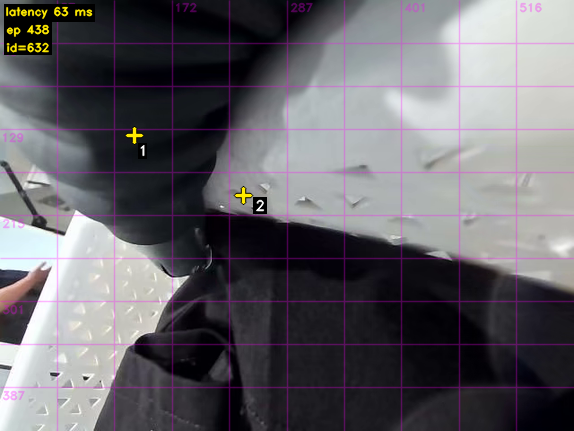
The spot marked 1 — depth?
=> 4.8 centimeters
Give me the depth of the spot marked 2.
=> 8.1 centimeters
